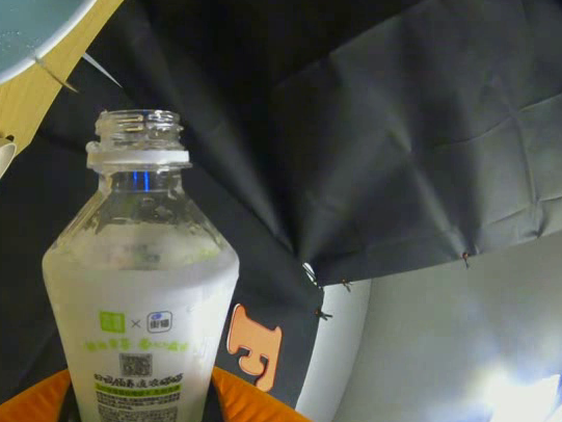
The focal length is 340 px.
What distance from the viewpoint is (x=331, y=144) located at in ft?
3.12

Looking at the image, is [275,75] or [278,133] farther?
[278,133]

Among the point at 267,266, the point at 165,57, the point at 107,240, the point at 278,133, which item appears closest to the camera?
the point at 107,240

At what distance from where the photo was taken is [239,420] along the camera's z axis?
8.9 centimetres

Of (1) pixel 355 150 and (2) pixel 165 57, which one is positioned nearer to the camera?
(2) pixel 165 57

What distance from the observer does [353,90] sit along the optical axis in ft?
2.65

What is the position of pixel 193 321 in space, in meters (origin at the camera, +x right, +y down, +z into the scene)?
(-0.021, 0.032, 0.080)

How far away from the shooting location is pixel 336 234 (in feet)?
4.13

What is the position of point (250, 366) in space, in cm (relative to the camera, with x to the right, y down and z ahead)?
(-5.6, 54.5, 96.2)

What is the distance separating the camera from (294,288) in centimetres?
135.5

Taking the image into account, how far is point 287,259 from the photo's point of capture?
1351 mm

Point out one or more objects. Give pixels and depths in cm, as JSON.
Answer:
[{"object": "booth wall", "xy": [406, 128], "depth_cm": 87.8}, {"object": "bottle", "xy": [139, 295], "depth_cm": 7.0}]

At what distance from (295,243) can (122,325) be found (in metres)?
1.27

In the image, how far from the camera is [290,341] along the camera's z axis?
1.23m

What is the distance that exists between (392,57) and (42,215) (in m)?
0.89

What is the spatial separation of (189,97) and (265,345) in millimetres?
911

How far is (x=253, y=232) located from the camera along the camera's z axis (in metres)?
1.18

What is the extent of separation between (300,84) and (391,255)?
2.771 feet
